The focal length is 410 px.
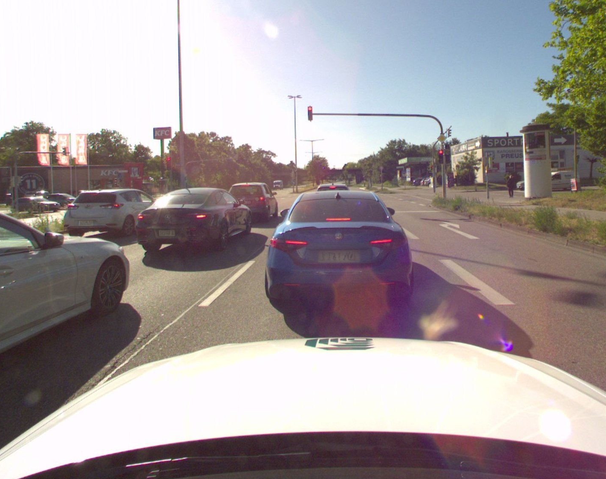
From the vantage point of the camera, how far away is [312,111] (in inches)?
940

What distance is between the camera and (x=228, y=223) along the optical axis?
405 inches

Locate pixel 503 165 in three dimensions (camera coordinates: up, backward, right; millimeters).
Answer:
(9641, -52234, 26763)

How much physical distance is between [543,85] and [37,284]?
2705 cm

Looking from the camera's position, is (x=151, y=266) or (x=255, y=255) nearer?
(x=151, y=266)

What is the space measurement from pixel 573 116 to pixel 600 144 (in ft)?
6.48

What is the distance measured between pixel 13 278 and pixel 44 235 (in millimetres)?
676

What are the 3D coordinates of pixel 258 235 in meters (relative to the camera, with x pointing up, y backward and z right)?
(0.16, -12.32, -1.24)

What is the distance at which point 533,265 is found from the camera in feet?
23.8

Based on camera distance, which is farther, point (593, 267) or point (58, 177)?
point (58, 177)

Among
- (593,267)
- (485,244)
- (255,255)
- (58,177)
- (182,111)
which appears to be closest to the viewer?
(593,267)

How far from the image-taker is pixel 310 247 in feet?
15.8

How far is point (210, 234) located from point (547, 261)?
6800 mm

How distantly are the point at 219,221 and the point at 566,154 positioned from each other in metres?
56.8

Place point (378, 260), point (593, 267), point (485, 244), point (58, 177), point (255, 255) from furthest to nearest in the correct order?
point (58, 177)
point (485, 244)
point (255, 255)
point (593, 267)
point (378, 260)

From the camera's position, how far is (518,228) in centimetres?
1215

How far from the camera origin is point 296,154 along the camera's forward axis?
60745mm

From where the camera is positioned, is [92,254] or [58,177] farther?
[58,177]

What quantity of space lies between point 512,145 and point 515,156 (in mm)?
1517

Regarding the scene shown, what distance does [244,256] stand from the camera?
345 inches

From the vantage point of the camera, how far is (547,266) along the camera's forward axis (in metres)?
7.14

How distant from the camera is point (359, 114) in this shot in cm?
2381

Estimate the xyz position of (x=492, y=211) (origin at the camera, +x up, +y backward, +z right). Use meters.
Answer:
(1.04, -14.97, 7.10)
